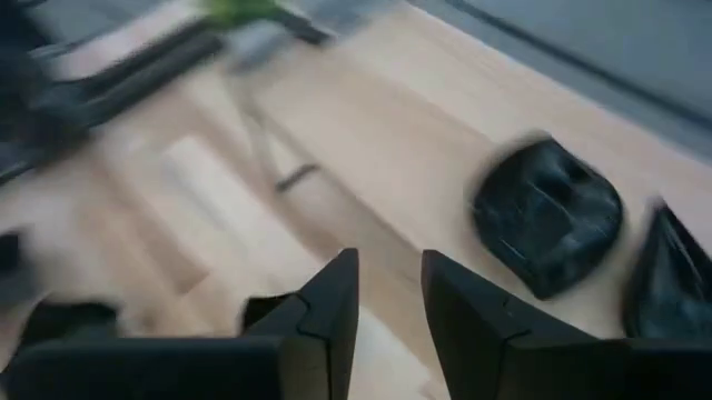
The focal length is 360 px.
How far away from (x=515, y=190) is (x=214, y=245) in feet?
1.04

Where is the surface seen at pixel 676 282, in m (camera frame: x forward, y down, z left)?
(0.194, 0.045, -0.175)

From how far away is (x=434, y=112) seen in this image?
29.1 centimetres

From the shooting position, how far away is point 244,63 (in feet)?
1.78

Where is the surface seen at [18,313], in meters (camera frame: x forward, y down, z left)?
(0.374, 0.119, 0.350)

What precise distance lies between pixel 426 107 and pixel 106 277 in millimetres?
378

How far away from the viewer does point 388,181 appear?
262 mm

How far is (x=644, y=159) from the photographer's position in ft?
0.86

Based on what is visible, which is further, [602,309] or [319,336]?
[602,309]

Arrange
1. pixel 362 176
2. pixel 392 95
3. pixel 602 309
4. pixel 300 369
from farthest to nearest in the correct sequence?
pixel 392 95 → pixel 362 176 → pixel 602 309 → pixel 300 369

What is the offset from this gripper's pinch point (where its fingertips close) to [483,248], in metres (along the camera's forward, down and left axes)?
(0.125, 0.013, -0.074)

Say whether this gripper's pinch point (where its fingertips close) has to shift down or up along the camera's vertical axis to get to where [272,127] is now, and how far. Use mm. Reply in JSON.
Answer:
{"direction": "up", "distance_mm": 79}

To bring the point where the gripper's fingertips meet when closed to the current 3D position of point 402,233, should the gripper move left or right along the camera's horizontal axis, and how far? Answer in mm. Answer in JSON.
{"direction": "right", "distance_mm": 22}

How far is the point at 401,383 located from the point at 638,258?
21.7cm

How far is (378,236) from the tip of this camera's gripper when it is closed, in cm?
29.1

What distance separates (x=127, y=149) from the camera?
474 mm

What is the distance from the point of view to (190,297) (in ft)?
1.23

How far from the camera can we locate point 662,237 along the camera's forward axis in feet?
0.67

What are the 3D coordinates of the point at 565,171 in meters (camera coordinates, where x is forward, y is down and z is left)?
(0.226, -0.018, -0.133)

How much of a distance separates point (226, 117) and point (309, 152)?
26.8cm

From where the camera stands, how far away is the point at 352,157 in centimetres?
27.3

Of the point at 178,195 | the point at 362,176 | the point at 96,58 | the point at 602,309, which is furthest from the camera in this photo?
the point at 96,58

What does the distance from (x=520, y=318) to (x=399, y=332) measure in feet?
1.00

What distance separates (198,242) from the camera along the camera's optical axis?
0.41 m

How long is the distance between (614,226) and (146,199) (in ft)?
1.52

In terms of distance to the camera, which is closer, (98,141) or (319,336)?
(319,336)

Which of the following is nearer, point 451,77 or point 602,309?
point 602,309
